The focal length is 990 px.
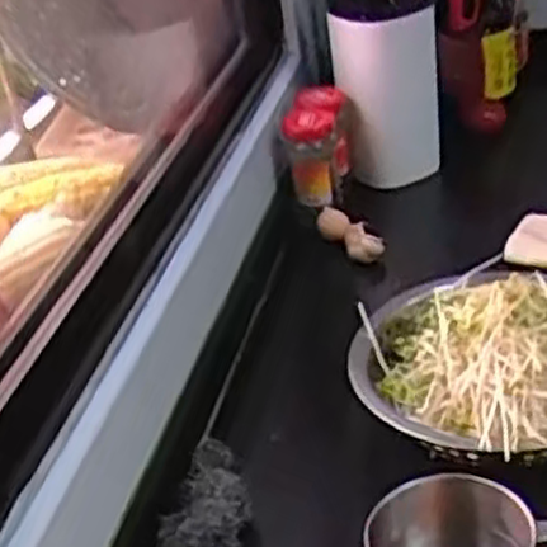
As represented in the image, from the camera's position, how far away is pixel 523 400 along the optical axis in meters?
0.80

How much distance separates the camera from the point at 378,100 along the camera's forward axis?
132.0cm

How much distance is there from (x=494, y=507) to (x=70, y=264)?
16.60 inches

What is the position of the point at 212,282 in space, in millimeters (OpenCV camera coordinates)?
(-60, 10, 1001)

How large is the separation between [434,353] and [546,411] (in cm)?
11.4

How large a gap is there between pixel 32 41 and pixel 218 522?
0.70 m

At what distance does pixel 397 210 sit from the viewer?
1431 mm

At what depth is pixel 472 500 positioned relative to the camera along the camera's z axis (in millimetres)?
707

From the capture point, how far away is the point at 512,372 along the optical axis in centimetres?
80.5

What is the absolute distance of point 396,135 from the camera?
1.36 meters

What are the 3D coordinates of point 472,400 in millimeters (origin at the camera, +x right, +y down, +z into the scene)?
(170, 108, 830)

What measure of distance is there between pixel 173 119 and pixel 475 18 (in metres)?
0.53

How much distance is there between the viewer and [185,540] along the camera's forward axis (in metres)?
0.76

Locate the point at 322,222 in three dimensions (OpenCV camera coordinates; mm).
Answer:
(65, -64, 1290)

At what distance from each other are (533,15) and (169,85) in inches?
26.61

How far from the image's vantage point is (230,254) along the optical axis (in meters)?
1.06

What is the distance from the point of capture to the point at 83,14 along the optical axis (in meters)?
1.35

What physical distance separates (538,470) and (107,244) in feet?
1.39
